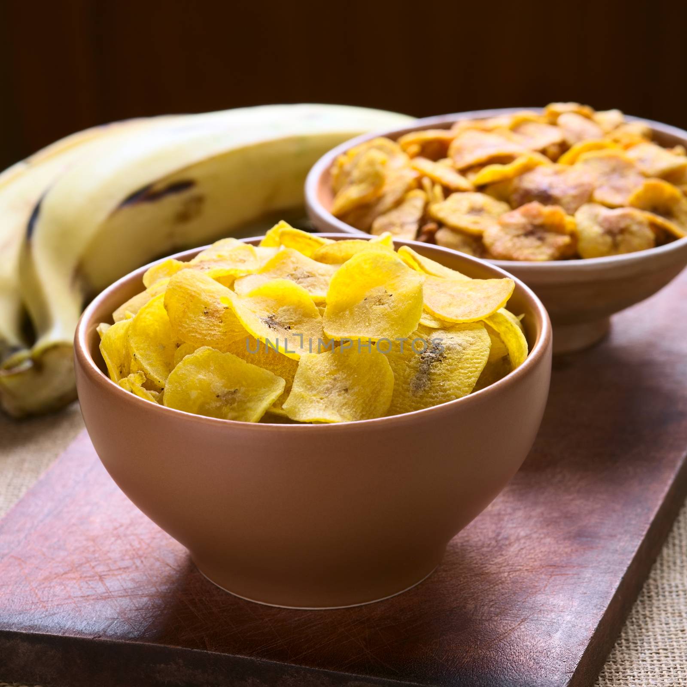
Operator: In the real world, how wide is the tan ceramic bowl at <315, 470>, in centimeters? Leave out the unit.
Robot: 11.8
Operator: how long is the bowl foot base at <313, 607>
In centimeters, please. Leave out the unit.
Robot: 7.3
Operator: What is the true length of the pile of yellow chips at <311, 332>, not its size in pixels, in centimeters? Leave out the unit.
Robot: 12.4
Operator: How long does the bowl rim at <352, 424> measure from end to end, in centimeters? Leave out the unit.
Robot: 13.8
